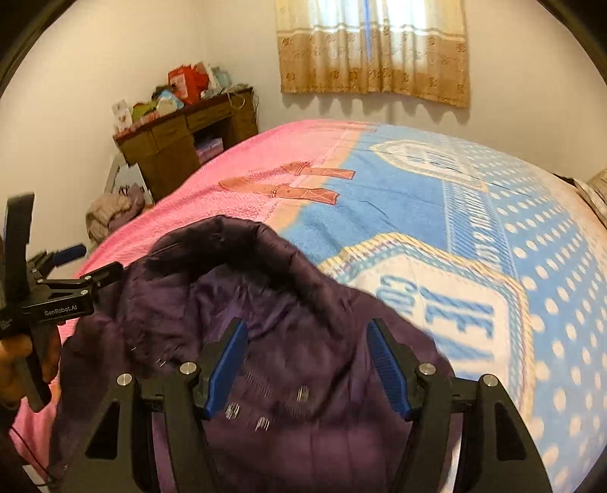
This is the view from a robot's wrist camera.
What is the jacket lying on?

The jacket is lying on a bed with a colorful patterned cover.

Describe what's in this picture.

A gripper's two blue-tipped fingers are over a dark purple garment on a bed, with another gripper held by a hand at left and a cluttered wooden desk and curtained window behind.

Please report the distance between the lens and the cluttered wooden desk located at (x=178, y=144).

4.0 feet.

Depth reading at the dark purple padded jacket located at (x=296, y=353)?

0.6 feet.

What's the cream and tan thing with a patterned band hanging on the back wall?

It's a pair of curtains over a window.

